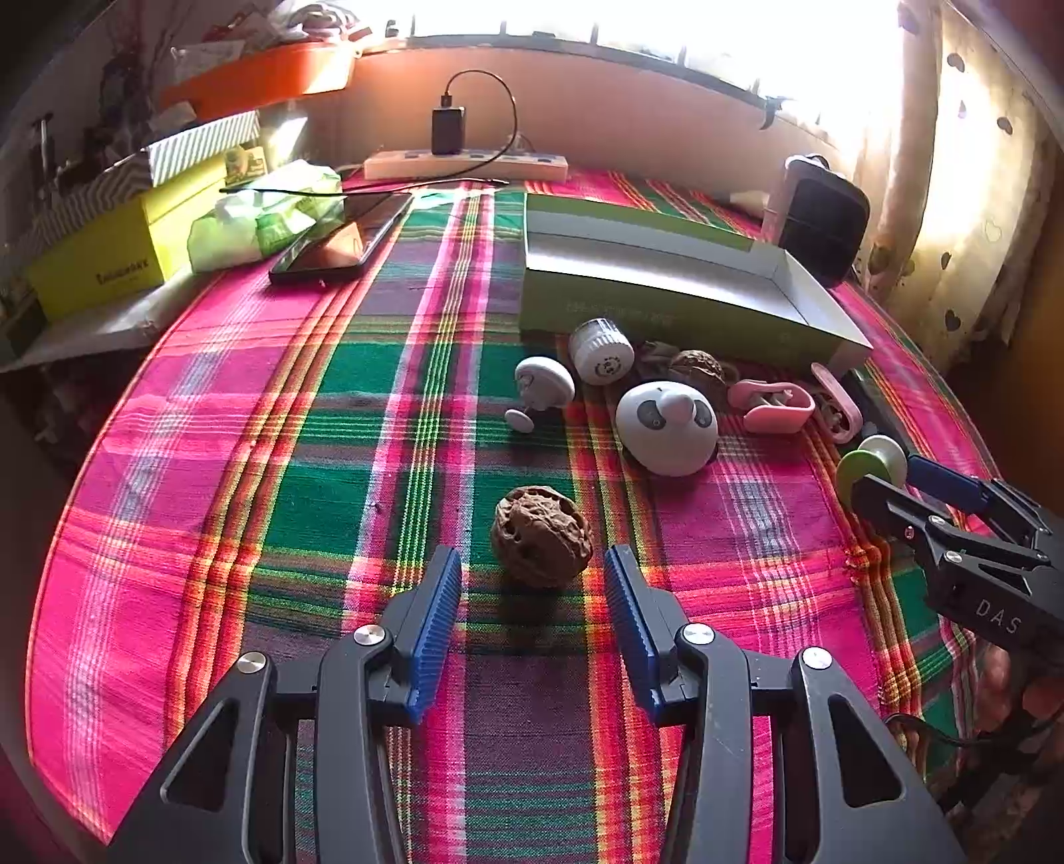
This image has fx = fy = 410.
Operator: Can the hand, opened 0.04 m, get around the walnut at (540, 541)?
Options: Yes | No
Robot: Yes
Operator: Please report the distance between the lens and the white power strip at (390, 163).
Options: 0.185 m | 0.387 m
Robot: 0.387 m
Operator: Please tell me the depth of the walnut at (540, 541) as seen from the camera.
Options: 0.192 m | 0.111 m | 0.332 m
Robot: 0.111 m
